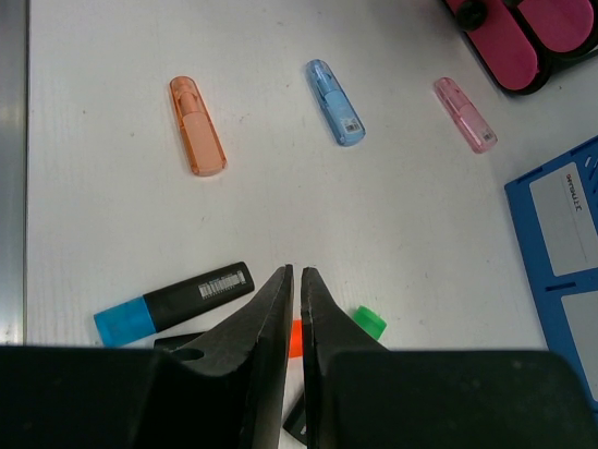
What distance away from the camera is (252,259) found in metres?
0.327

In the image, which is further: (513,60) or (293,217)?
(513,60)

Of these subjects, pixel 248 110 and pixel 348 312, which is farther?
pixel 248 110

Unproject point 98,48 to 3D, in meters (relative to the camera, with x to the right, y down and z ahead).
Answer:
(-0.160, -0.140, 0.346)

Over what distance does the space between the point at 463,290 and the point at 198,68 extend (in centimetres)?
29.7

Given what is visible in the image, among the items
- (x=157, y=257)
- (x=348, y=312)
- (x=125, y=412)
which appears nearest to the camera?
(x=125, y=412)

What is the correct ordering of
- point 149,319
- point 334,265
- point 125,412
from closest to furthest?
point 125,412, point 149,319, point 334,265

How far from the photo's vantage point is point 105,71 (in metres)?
0.341

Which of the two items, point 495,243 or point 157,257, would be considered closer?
point 157,257

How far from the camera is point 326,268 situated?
340mm

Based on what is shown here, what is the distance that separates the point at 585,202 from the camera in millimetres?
329

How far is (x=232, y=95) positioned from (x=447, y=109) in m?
0.213

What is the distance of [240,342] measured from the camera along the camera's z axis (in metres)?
0.085

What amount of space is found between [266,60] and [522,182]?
0.859 ft

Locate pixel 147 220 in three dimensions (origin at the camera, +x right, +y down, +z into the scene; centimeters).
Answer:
(-11.0, -0.3, 31.5)

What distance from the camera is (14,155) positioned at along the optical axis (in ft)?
1.010

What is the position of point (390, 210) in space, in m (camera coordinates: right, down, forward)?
(0.080, -0.012, 0.371)

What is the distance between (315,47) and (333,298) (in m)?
0.346

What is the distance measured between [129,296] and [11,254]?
0.266 feet

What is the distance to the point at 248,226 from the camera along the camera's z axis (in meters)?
0.334

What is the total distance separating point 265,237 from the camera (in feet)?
1.098

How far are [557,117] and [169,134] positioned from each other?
413 millimetres

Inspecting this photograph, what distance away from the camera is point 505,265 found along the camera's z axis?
38.7cm
